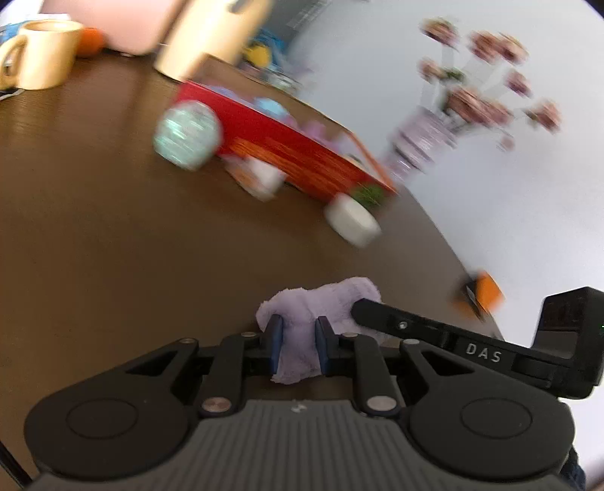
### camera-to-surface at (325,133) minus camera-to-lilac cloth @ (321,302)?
About 14.8 in

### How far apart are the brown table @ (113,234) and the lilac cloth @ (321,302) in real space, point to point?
About 5.7 in

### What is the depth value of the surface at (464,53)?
About 31.5 in

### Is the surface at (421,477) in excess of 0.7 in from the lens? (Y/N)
Y

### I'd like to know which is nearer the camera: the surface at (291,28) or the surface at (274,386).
The surface at (274,386)

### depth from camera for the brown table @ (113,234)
About 6.4 in

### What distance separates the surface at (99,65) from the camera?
About 11.5 in

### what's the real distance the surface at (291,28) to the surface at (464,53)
About 89.2 in

